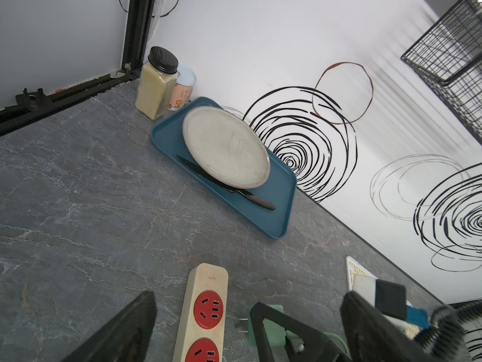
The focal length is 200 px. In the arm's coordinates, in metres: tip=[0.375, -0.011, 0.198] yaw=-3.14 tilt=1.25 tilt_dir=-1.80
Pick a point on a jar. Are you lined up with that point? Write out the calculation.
Jar: pixel (158, 77)
Going straight down, the gripper lands at: (150, 337)
Gap right in the picture ~ -0.100 m, after correcting for the viewing angle (in raw pixels, the point is right of the landing spot)
Gap up in the picture ~ 0.300 m
Picture right, in the arm's axes = (cos(yaw), sin(yaw)) = (cos(-3.14), sin(-3.14)) = (-1.000, -0.002)
Picture up, in the arm's axes = (-sin(yaw), cos(yaw)) = (0.002, -1.000)
Move = gap right * picture right + gap up * picture up = -0.100 * (-1.000, -0.002) + 0.300 * (0.002, -1.000) = (0.101, -0.300) m
Goal = tip + move = (0.375, -0.011) + (0.101, -0.300) = (0.476, -0.311) m
Length of the move = sqrt(0.101**2 + (-0.300)**2) = 0.317 m
Lined up (within 0.02 m)? 0.317 >= 0.02, so no
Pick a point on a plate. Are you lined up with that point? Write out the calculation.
Plate: pixel (226, 148)
Going straight down, the gripper lands at: (150, 337)
Gap right in the picture ~ 0.058 m
Gap up in the picture ~ 0.308 m
Picture right, in the arm's axes = (cos(yaw), sin(yaw)) = (cos(-3.14), sin(-3.14)) = (-1.000, -0.002)
Picture up, in the arm's axes = (-sin(yaw), cos(yaw)) = (0.002, -1.000)
Move = gap right * picture right + gap up * picture up = 0.058 * (-1.000, -0.002) + 0.308 * (0.002, -1.000) = (-0.057, -0.308) m
Goal = tip + move = (0.375, -0.011) + (-0.057, -0.308) = (0.318, -0.319) m
Length of the move = sqrt((-0.057)**2 + (-0.308)**2) = 0.313 m
Lined up (within 0.02 m)? 0.313 >= 0.02, so no
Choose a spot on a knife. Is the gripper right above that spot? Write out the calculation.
Knife: pixel (190, 165)
Going straight down, the gripper lands at: (150, 337)
Gap right in the picture ~ -0.005 m, after correcting for the viewing angle (in raw pixels, the point is right of the landing spot)
Gap up in the picture ~ 0.234 m
Picture right, in the arm's axes = (cos(yaw), sin(yaw)) = (cos(-3.14), sin(-3.14)) = (-1.000, -0.002)
Picture up, in the arm's axes = (-sin(yaw), cos(yaw)) = (0.002, -1.000)
Move = gap right * picture right + gap up * picture up = -0.005 * (-1.000, -0.002) + 0.234 * (0.002, -1.000) = (0.005, -0.234) m
Goal = tip + move = (0.375, -0.011) + (0.005, -0.234) = (0.380, -0.245) m
Length of the move = sqrt(0.005**2 + (-0.234)**2) = 0.234 m
Lined up (within 0.02 m)? 0.234 >= 0.02, so no
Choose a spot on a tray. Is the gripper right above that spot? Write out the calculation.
Tray: pixel (276, 191)
Going straight down, the gripper lands at: (150, 337)
Gap right in the picture ~ 0.196 m
Gap up in the picture ~ 0.264 m
Picture right, in the arm's axes = (cos(yaw), sin(yaw)) = (cos(-3.14), sin(-3.14)) = (-1.000, -0.002)
Picture up, in the arm's axes = (-sin(yaw), cos(yaw)) = (0.002, -1.000)
Move = gap right * picture right + gap up * picture up = 0.196 * (-1.000, -0.002) + 0.264 * (0.002, -1.000) = (-0.195, -0.264) m
Goal = tip + move = (0.375, -0.011) + (-0.195, -0.264) = (0.180, -0.275) m
Length of the move = sqrt((-0.195)**2 + (-0.264)**2) = 0.328 m
Lined up (within 0.02 m)? 0.328 >= 0.02, so no
